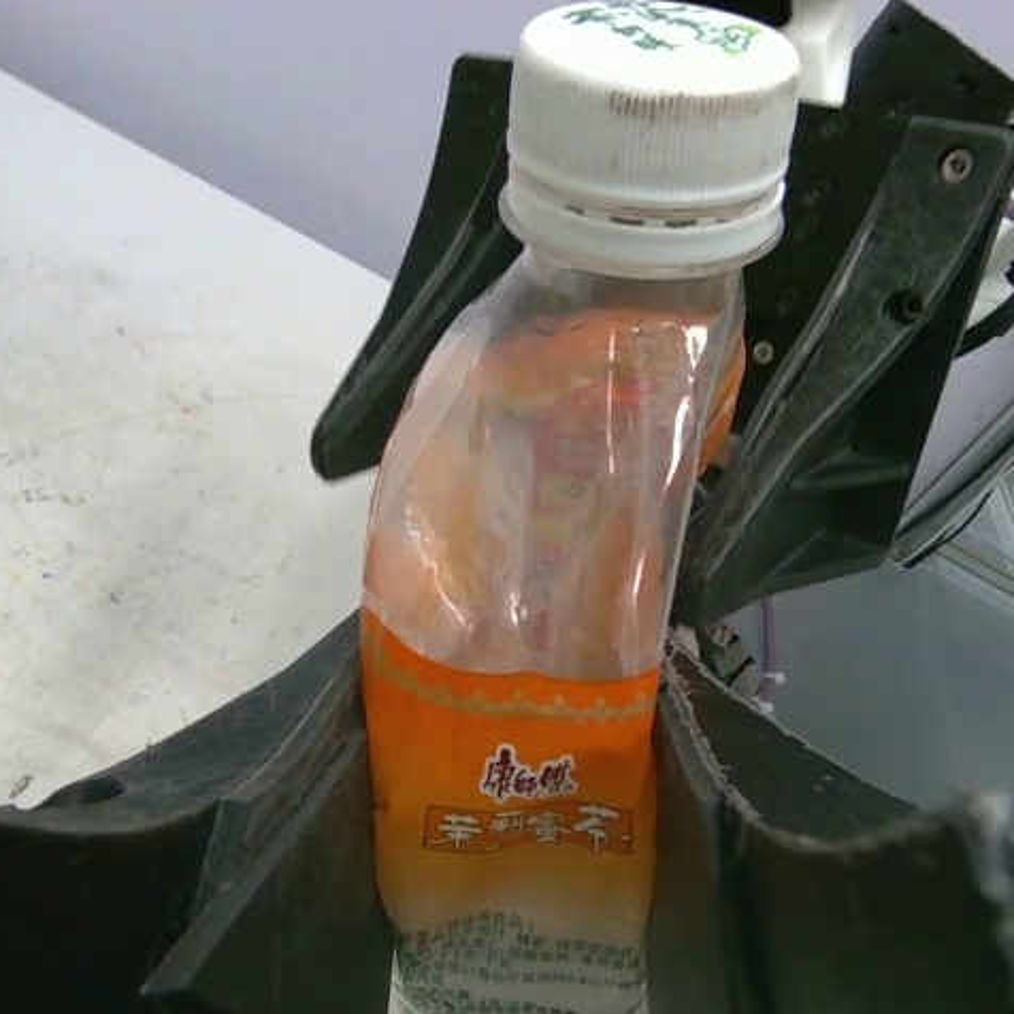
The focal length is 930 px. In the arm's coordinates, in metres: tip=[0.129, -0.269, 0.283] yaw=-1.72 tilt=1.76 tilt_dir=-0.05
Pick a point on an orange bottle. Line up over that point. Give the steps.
Orange bottle: pixel (563, 427)
Going straight down, the gripper lands at: (517, 623)
Error right in the image ≈ -0.015 m, ignoring height (the point only appears right of the landing spot because of the viewpoint)
Error up in the image ≈ -0.015 m, ignoring height (the point only appears above the landing spot because of the viewpoint)
Image right, in the arm's axes = (cos(yaw), sin(yaw)) = (cos(-1.72), sin(-1.72)) = (-0.149, -0.989)
Image up, in the arm's axes = (-sin(yaw), cos(yaw)) = (0.989, -0.149)
Move = error right × image right + error up × image up = -0.015 × (-0.149, -0.989) + (-0.015) × (0.989, -0.149) = (-0.013, 0.017) m
Target = tip + move = (0.129, -0.269) + (-0.013, 0.017) = (0.116, -0.252) m
Distance to move = √((-0.013)² + 0.017²) = 0.021 m
Lined up before the move (within 0.02 m)? 0.021 ≥ 0.02, so no
